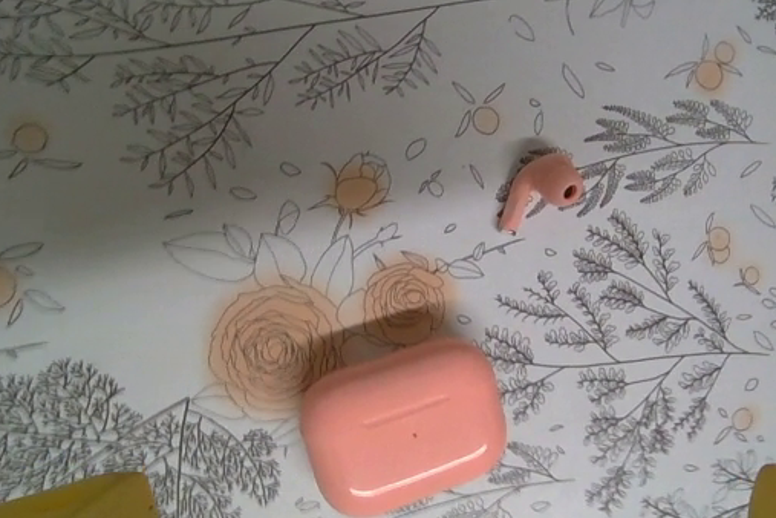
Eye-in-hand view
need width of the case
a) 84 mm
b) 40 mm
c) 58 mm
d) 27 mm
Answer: c
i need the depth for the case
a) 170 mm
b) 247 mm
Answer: a
